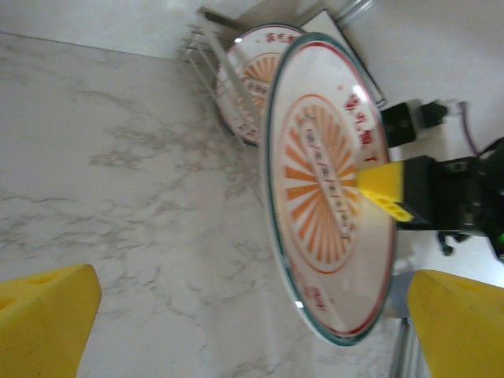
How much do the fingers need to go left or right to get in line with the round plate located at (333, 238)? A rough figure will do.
That's 5 cm to the right.
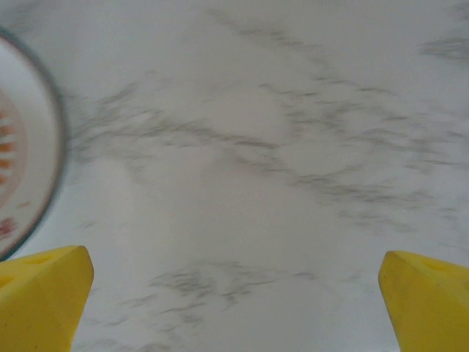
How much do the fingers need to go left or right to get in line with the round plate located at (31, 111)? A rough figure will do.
That's 16 cm to the left.
